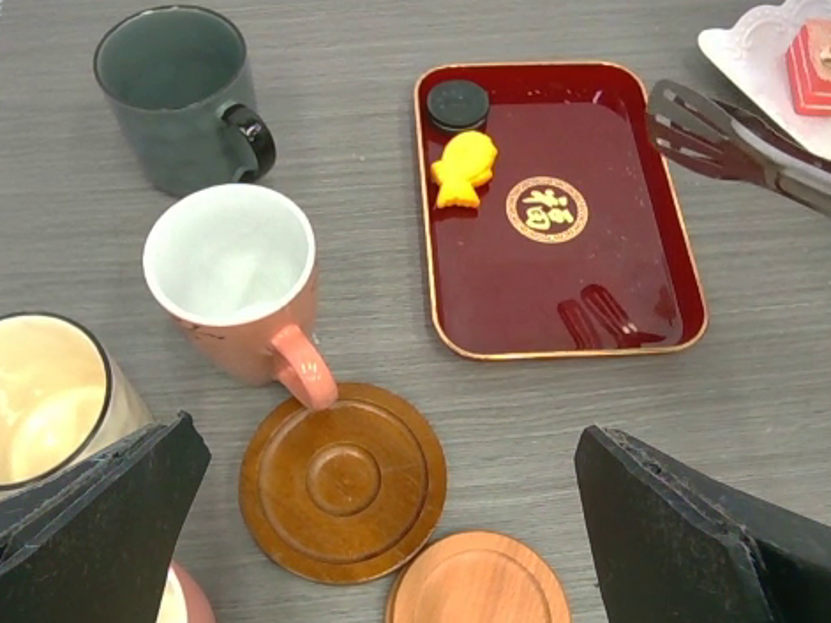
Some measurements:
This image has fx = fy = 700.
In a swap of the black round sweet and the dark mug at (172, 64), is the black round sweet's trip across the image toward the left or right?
left
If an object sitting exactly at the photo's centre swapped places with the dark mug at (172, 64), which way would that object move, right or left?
left
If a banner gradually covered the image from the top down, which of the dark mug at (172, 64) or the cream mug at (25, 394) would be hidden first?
the dark mug
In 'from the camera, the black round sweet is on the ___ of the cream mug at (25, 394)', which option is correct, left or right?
right
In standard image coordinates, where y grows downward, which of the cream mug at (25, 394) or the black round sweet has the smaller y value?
the black round sweet
